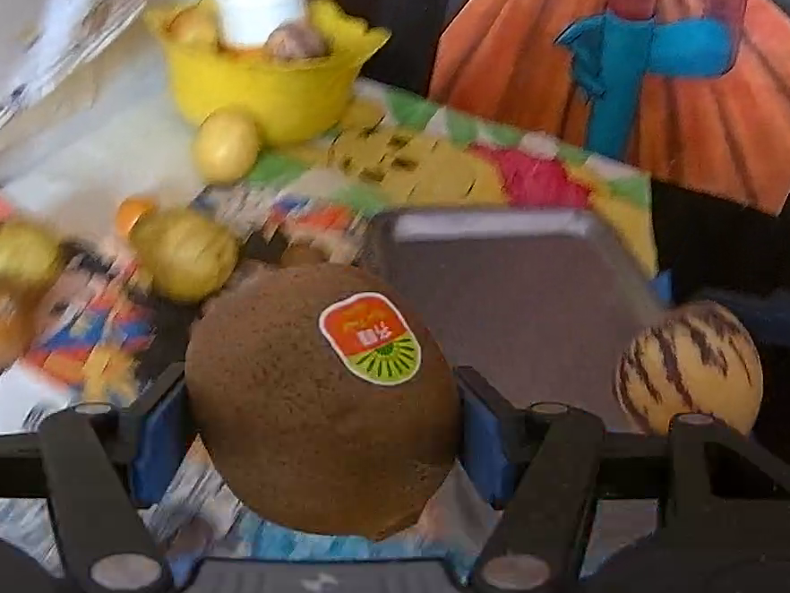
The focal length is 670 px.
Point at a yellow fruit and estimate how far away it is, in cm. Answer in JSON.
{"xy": [227, 140], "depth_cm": 51.5}
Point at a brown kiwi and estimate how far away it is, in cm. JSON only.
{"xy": [317, 447], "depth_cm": 11.5}
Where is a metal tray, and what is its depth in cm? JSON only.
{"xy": [531, 297], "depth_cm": 44.7}
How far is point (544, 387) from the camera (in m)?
0.376
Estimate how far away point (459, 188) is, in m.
0.592
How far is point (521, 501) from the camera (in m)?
0.074
